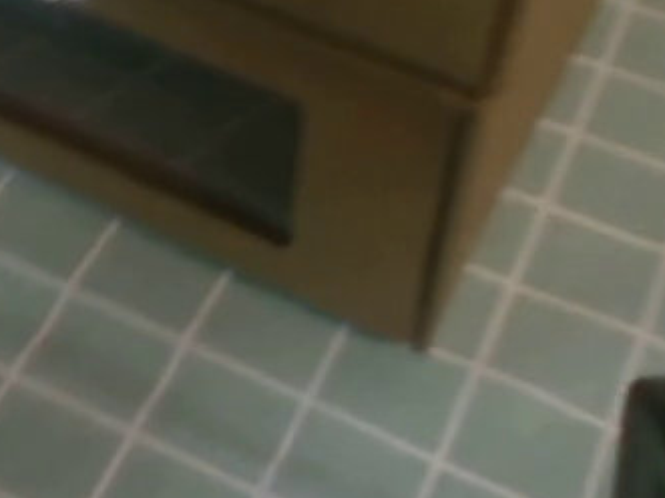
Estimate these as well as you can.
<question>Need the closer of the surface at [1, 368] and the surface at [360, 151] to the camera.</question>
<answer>surface at [360, 151]</answer>
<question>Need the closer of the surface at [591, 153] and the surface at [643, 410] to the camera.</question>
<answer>surface at [643, 410]</answer>
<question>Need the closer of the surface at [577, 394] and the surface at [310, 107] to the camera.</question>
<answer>surface at [310, 107]</answer>
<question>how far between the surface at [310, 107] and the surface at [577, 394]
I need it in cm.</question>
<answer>15.5</answer>
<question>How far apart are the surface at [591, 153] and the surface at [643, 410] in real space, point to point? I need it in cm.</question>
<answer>40.2</answer>
